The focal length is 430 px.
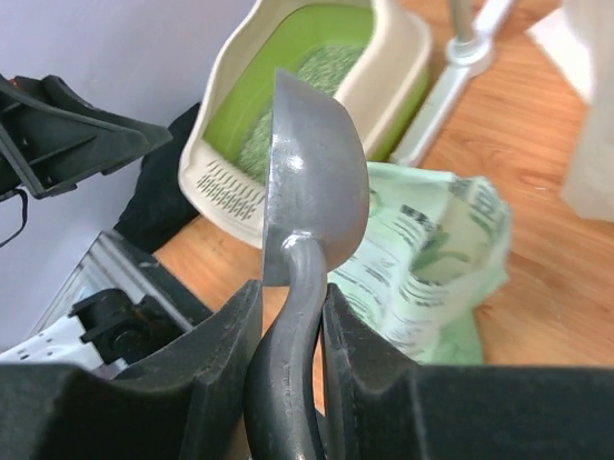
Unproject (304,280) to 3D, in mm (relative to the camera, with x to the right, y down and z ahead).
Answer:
(-1, 15, 131)

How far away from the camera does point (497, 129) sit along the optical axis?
52.8cm

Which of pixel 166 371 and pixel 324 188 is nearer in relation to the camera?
pixel 166 371

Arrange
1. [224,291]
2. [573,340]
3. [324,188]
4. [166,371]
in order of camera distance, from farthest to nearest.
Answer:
1. [224,291]
2. [573,340]
3. [324,188]
4. [166,371]

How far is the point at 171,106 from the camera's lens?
815 millimetres

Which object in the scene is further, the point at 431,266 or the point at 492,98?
the point at 492,98

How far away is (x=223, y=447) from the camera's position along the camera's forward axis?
8.1 centimetres

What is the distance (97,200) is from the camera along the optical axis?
80.0 cm

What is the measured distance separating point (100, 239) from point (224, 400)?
32.97 inches

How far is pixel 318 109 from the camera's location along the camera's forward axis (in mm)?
166

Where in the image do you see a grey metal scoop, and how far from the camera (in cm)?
(314, 186), 15.1 cm

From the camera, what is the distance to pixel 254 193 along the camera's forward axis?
563 millimetres

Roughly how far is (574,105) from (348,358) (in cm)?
53.7

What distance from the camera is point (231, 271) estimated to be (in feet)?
2.12

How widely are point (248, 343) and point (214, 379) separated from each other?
0.04 meters

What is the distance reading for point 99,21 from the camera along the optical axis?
673 mm

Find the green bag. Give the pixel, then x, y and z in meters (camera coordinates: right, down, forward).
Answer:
(436, 252), at (0.096, 0.017, 0.318)

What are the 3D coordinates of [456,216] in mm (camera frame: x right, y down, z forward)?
(116, -11, 334)

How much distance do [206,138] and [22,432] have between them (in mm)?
651
